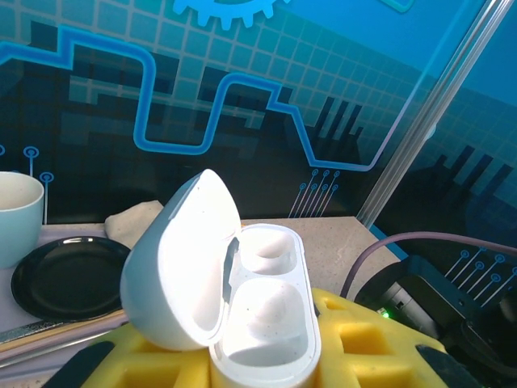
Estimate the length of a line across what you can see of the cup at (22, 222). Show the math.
True size ≈ 10.9 cm
Endpoints: (22, 174), (22, 258)
Size in the image = 258 - 174 = 84 px
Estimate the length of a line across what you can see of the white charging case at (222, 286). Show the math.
True size ≈ 4.1 cm
Endpoints: (146, 230), (319, 358)
Size in the image = sqrt((319 - 146)^2 + (358 - 230)^2) = 215 px
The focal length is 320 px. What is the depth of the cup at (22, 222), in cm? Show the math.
Depth = focal length * true size / size in the image = 320 * 10.9 / 84 = 41.5 cm
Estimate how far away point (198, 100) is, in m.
0.500
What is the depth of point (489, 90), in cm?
68.2
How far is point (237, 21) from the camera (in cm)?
46.0
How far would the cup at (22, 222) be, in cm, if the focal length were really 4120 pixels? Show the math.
Depth = focal length * true size / size in the image = 4120 * 10.9 / 84 = 534.6 cm
